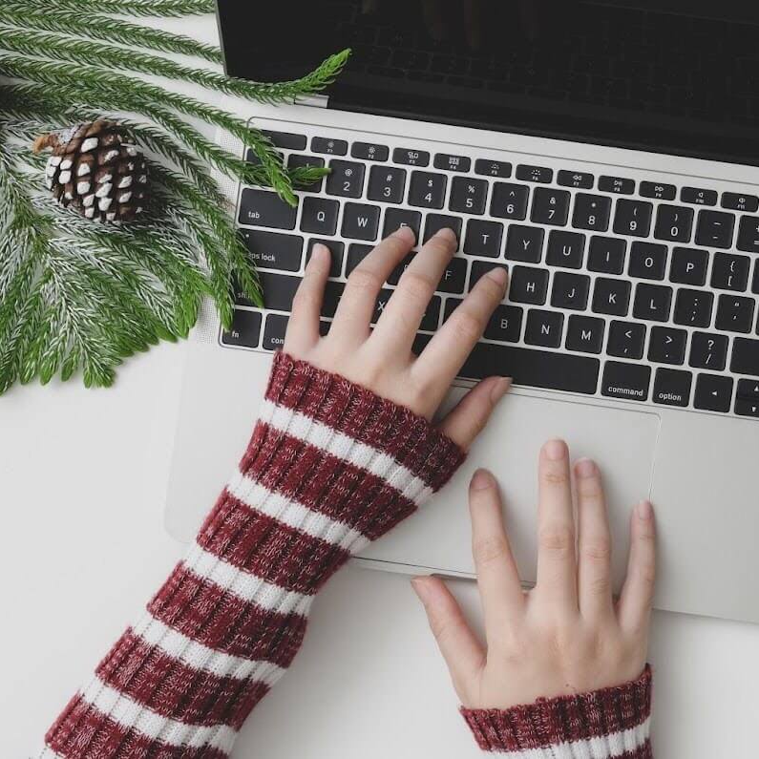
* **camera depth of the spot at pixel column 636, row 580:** 56 centimetres
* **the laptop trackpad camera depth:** 57 centimetres
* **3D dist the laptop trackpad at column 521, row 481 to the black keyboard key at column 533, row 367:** 5 centimetres
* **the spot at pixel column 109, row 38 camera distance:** 58 centimetres
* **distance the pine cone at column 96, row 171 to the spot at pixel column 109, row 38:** 8 centimetres
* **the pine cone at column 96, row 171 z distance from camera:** 55 centimetres
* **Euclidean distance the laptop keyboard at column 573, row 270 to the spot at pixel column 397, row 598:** 17 centimetres
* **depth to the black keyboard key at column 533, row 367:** 57 centimetres
